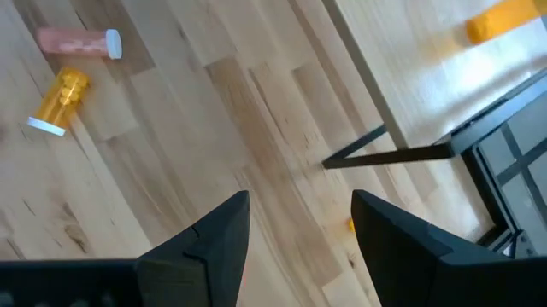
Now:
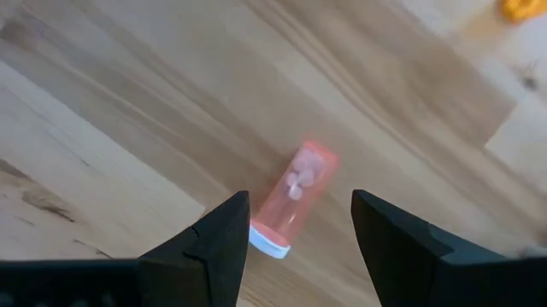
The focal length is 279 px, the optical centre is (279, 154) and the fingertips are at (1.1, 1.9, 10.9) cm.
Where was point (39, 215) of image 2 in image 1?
[69, 242]
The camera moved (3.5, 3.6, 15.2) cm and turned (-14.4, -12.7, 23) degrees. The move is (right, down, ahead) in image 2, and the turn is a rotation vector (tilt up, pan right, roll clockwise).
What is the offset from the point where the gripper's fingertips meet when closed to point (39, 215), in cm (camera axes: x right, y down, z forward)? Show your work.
Match in image 1: (69, 242)
Lens distortion: small
With the camera's turn undone = (69, 242) rotated by (14.4, 12.7, -23) degrees = (190, 216)
Parallax in x = 190 - 39 = 151 px
Pixels from centre = 190 - 279 = -89 px
Depth = (focal length * move right - pixels from centre * move ahead) / parallax = (279 * 3.5 - (-89) * 15.2) / 151 = (976.5 - (-1352.8)) / 151 = 2329.3 / 151 = 15.4 cm
Right of the camera ≈ -13.5 cm
Down from the camera ≈ 3.4 cm
From the fingertips = (right, down, depth) - fingertips = (-13.5, 3.4, 15.4) - (1.1, 1.9, 10.9) = (-14.6, 1.5, 4.5) cm
Between the fingers? no
